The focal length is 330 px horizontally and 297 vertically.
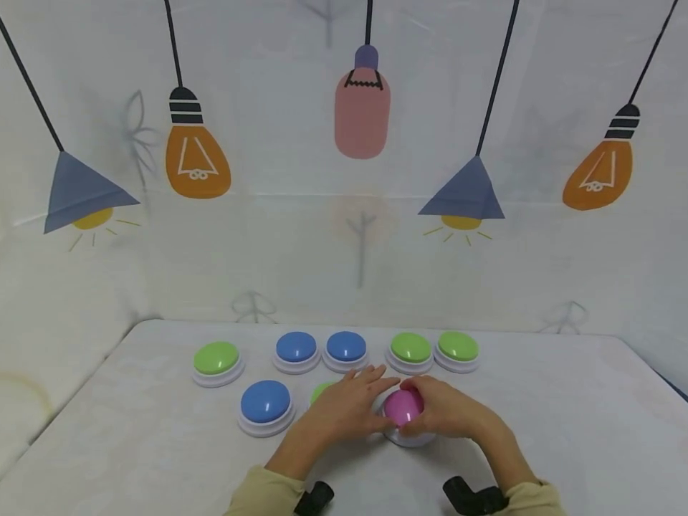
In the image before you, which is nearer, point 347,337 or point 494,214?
point 494,214

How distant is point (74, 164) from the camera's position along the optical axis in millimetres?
489

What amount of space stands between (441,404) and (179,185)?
0.517 m

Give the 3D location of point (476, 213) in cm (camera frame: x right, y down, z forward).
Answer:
(21.6, -8.1, 53.7)

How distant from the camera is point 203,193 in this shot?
1.725 ft

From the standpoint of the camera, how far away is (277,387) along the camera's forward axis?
503 mm

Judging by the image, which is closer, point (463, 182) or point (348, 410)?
point (348, 410)

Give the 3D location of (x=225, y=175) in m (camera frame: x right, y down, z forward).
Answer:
(-0.183, -0.142, 0.506)

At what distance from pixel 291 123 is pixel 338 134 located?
68mm

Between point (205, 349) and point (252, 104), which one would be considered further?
point (205, 349)

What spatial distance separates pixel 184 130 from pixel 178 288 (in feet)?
1.087

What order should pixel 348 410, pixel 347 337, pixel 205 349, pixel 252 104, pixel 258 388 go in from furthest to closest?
1. pixel 347 337
2. pixel 205 349
3. pixel 258 388
4. pixel 252 104
5. pixel 348 410

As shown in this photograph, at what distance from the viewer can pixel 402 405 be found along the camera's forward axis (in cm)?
49.8

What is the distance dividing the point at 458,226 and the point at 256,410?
45.0 centimetres

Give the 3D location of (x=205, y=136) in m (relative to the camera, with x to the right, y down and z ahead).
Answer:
(-0.200, -0.195, 0.476)

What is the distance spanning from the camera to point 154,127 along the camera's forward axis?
48.2 cm

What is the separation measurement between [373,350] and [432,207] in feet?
1.003

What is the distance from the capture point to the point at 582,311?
651 millimetres

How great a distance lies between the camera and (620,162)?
0.502 metres

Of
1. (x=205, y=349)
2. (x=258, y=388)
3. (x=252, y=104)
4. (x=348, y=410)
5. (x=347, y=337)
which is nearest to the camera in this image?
(x=348, y=410)

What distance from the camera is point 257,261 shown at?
1.977 ft

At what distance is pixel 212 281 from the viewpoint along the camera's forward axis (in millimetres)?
626

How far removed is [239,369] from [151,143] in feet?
1.404
